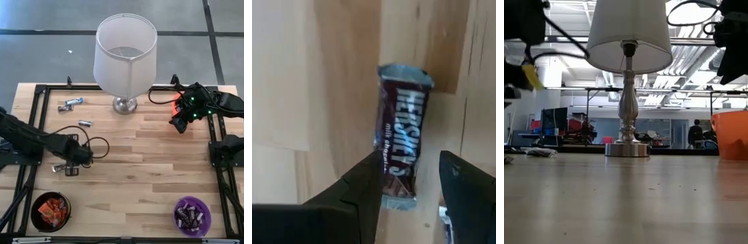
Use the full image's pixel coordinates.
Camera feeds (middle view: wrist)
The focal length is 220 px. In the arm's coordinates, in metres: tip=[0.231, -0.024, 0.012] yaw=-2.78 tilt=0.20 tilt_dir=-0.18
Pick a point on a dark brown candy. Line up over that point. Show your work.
Dark brown candy: pixel (402, 138)
Where the gripper would land: (416, 151)
Gap right in the picture ≈ -0.008 m
Gap up in the picture ≈ 0.007 m
Picture right, in the arm's axes = (cos(yaw), sin(yaw)) = (cos(-2.78), sin(-2.78)) = (-0.935, -0.354)
Picture up, in the arm's axes = (-sin(yaw), cos(yaw)) = (0.354, -0.935)
Move = gap right × picture right + gap up × picture up = -0.008 × (-0.935, -0.354) + 0.007 × (0.354, -0.935) = (0.010, -0.004) m
Target = tip + move = (0.231, -0.024) + (0.010, -0.004) = (0.241, -0.028) m
Distance to move = √(0.010² + (-0.004)²) = 0.011 m
Lined up to begin with (within 0.02 m)? 0.011 < 0.02, so yes
